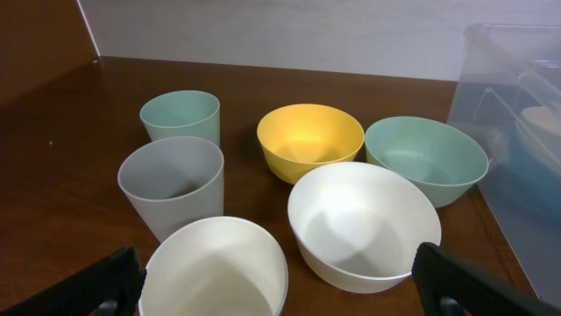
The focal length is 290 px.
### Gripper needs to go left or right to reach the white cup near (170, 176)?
left

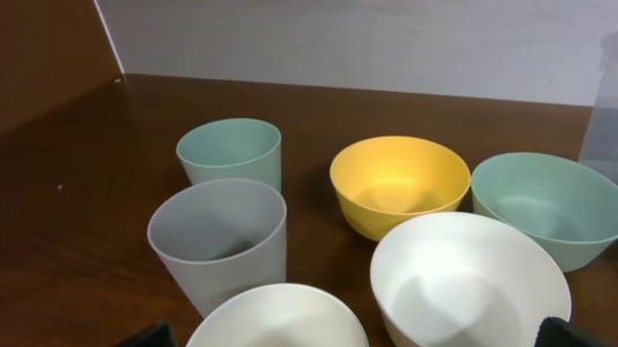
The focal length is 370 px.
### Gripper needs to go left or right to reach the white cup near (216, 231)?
left

